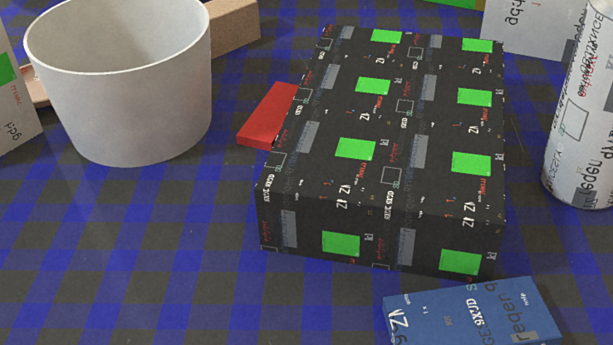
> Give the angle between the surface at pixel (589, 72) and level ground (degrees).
~90°
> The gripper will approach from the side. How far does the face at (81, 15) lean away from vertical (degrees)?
~5°
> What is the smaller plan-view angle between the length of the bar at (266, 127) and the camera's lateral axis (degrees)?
~69°
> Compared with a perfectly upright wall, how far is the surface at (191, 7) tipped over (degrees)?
~4°
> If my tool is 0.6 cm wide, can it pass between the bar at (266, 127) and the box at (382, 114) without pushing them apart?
Yes
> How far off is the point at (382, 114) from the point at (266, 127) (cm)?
~9.9 cm
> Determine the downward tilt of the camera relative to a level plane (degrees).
~42°
